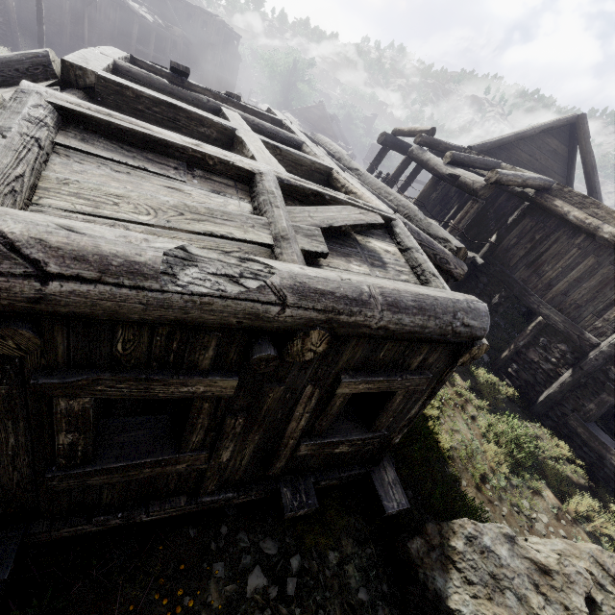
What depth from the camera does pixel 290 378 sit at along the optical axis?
2.90 metres

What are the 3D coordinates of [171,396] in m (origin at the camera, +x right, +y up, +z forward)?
(-1.06, -0.69, 2.40)

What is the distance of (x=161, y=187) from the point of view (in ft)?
9.75

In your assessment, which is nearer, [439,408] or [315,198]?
[315,198]

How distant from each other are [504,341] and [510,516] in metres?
8.18

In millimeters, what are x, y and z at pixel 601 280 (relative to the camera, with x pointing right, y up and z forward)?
(8092, 755, 8477)

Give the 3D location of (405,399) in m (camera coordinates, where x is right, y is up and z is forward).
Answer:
(1.24, -1.16, 3.88)

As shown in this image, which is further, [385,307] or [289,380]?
[289,380]

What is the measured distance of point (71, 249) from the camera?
1659mm

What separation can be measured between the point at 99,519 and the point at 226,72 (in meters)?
58.4

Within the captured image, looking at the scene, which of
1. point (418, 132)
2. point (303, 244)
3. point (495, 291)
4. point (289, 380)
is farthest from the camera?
point (418, 132)

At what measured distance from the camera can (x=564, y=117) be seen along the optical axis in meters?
13.7

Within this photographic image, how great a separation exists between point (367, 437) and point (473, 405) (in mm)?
5723

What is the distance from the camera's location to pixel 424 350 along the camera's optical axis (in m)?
3.44

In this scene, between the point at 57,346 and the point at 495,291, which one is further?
the point at 495,291

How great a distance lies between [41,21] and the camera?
1672 cm

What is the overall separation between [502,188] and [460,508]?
428 inches

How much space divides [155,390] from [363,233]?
10.9 ft

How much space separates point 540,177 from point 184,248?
11.9 meters

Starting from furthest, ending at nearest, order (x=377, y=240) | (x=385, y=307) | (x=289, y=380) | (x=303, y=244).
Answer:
1. (x=377, y=240)
2. (x=303, y=244)
3. (x=289, y=380)
4. (x=385, y=307)

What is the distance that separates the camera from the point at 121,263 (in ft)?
5.79

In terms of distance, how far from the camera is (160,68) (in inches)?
316

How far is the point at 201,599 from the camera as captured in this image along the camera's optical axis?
11.1 ft
